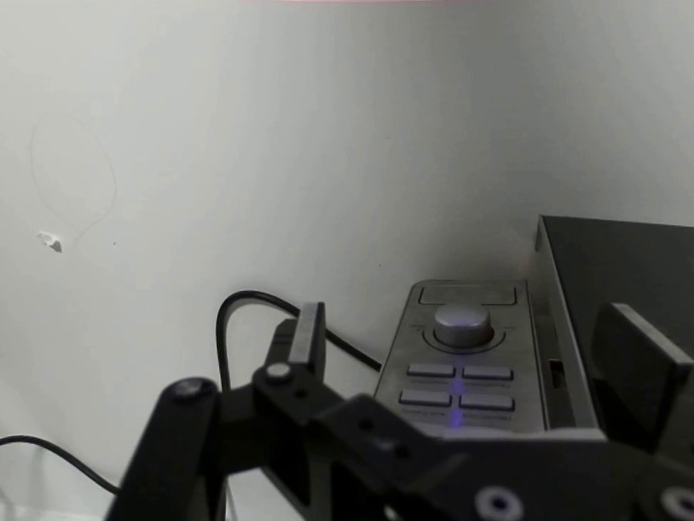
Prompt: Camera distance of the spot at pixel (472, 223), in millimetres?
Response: 338 millimetres

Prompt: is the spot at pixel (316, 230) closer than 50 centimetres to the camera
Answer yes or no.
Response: yes

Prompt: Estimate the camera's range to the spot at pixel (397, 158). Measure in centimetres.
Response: 33.4 centimetres

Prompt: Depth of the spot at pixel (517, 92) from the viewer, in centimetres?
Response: 29.9 centimetres

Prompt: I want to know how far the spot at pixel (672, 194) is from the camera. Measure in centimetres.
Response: 29.8 centimetres

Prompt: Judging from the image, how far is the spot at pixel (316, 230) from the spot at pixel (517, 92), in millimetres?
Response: 166 millimetres

